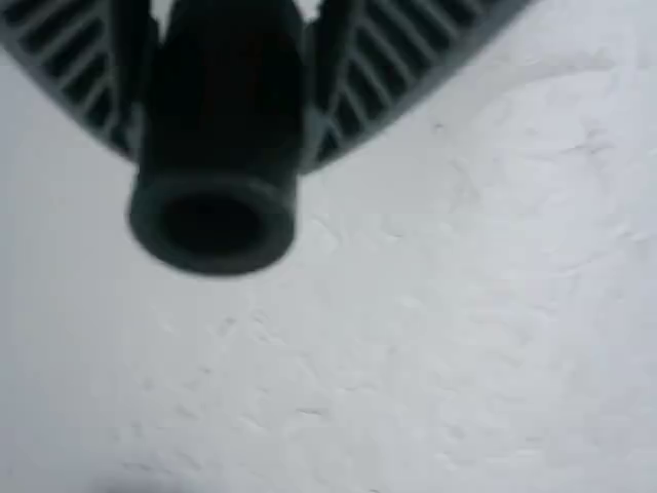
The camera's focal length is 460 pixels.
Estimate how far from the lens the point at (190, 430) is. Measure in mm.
I'd estimate 282 mm.
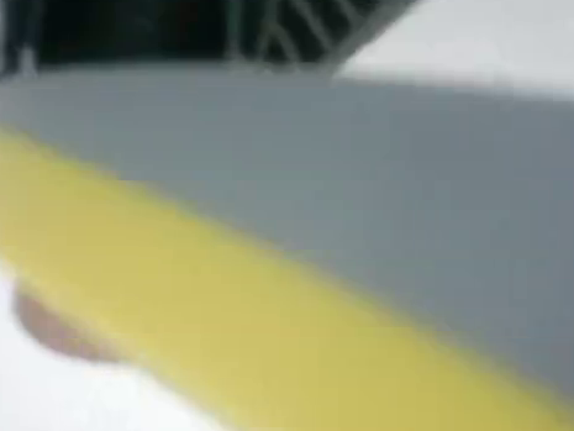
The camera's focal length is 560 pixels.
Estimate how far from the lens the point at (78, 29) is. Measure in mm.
I'd estimate 82 mm.
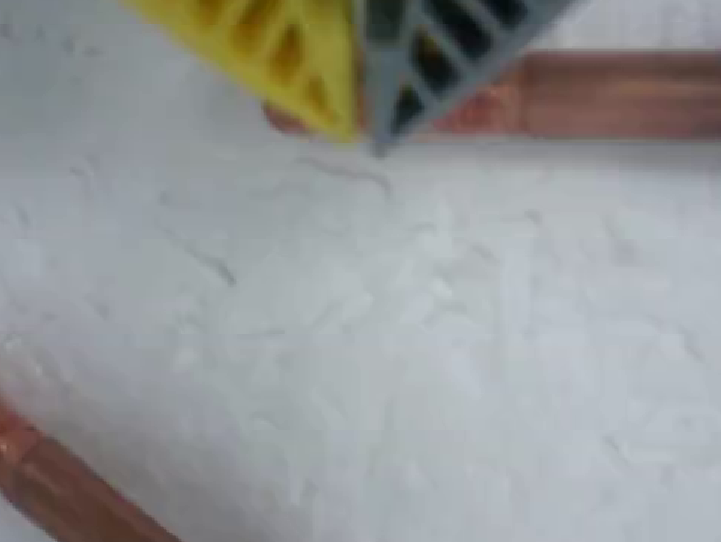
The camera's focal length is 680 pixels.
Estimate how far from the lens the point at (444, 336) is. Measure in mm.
I'd estimate 146 mm.
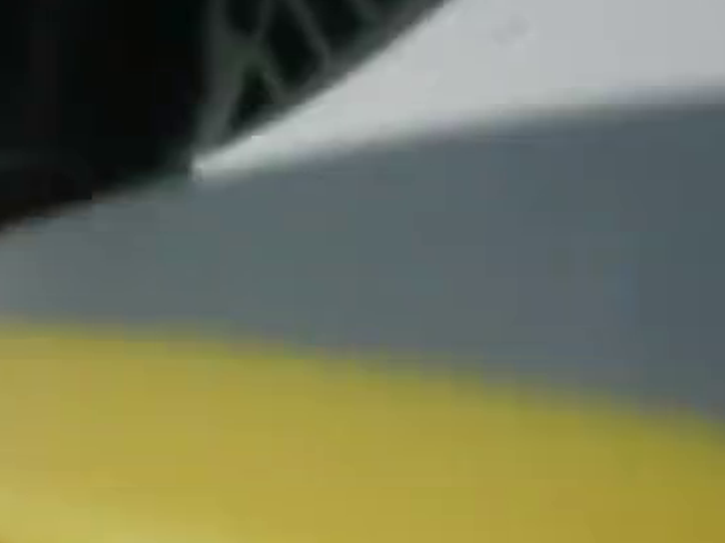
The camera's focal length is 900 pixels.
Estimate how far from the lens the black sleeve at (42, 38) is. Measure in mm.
I'd estimate 76 mm.
